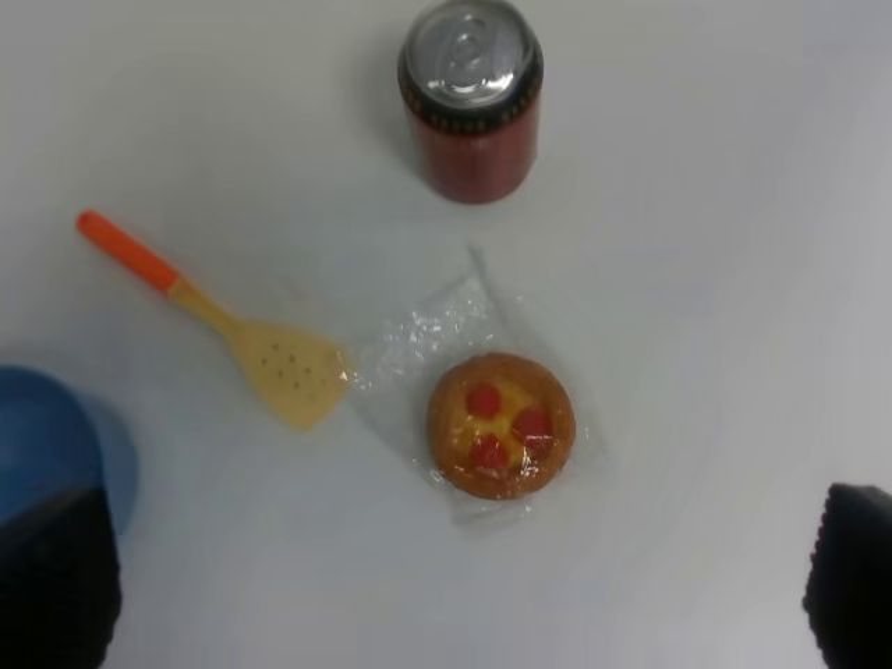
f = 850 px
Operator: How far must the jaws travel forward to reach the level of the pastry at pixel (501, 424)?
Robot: 26.2cm.
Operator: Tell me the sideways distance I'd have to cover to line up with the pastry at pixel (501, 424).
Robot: Right by 3.1cm.
